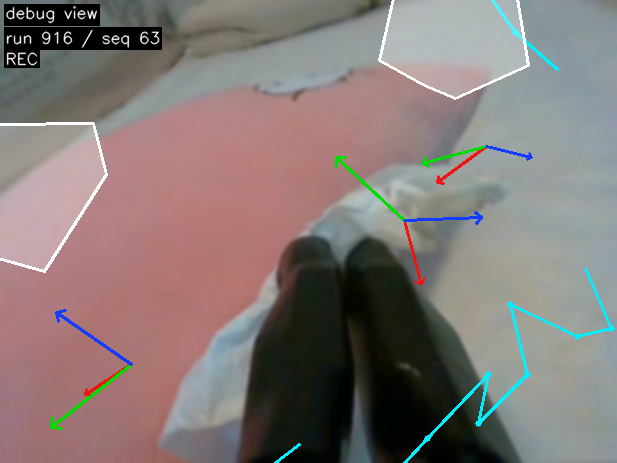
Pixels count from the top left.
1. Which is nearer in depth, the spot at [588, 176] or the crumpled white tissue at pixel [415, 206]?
the crumpled white tissue at pixel [415, 206]
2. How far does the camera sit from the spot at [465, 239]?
27.4 cm
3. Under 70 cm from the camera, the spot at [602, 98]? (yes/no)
yes
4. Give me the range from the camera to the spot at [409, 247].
10.5 cm
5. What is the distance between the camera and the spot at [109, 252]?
14.4 cm
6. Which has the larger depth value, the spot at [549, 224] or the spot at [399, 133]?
the spot at [549, 224]
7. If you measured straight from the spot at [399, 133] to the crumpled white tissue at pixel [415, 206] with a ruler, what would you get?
10.6 cm
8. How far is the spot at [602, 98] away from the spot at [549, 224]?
19.3 cm
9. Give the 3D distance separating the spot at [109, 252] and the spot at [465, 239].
22.4 cm
